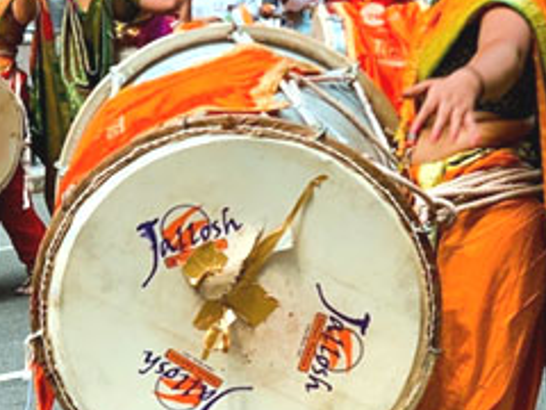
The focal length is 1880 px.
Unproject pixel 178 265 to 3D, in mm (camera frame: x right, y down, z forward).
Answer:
(-155, 99, 3096)

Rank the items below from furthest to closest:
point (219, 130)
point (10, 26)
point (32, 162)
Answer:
1. point (32, 162)
2. point (10, 26)
3. point (219, 130)

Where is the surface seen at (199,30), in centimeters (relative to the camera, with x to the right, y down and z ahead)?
(-15, -36, 390)

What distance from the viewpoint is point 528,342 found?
3439 mm

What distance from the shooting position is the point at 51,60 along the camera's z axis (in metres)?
9.21

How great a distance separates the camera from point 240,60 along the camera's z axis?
11.8 ft

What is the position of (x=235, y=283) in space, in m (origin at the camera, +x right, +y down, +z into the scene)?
(-0.06, 0.13, 3.08)

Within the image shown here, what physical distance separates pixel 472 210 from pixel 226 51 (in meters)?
0.64

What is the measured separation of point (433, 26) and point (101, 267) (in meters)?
0.79

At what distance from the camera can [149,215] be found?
3077mm

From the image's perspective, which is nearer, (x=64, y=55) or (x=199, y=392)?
(x=199, y=392)

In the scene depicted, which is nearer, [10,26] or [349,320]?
[349,320]

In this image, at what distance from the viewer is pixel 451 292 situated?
3328mm

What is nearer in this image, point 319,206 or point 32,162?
point 319,206

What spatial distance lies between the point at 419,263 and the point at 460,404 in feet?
1.01

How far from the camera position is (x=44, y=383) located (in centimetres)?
320

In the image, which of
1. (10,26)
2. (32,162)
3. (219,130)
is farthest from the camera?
(32,162)

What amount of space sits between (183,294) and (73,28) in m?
6.38

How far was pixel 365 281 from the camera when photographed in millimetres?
3148

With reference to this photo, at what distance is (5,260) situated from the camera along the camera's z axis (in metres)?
9.92

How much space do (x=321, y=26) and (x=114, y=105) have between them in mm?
3371

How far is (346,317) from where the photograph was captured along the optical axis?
10.3 ft

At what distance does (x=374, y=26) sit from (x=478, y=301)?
3.53m
